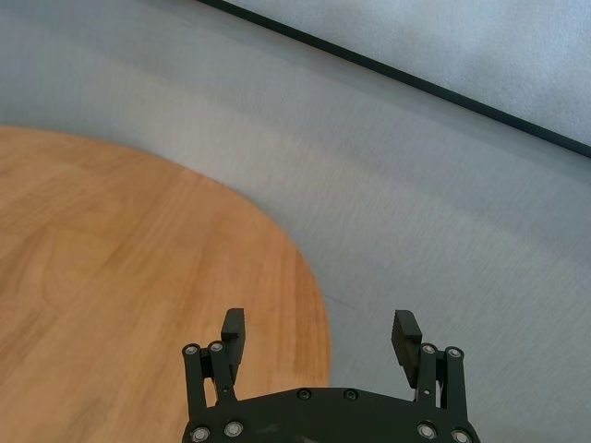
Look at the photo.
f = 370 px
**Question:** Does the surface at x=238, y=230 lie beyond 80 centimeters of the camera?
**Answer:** No

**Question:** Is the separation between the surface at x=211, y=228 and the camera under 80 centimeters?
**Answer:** Yes

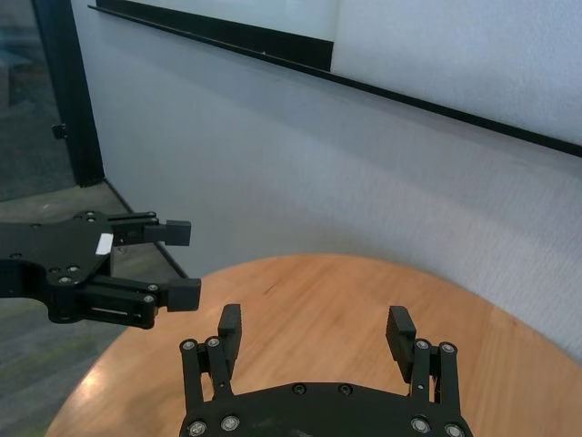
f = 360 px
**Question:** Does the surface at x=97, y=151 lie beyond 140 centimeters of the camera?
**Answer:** Yes

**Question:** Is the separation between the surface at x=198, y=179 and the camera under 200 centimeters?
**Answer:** Yes

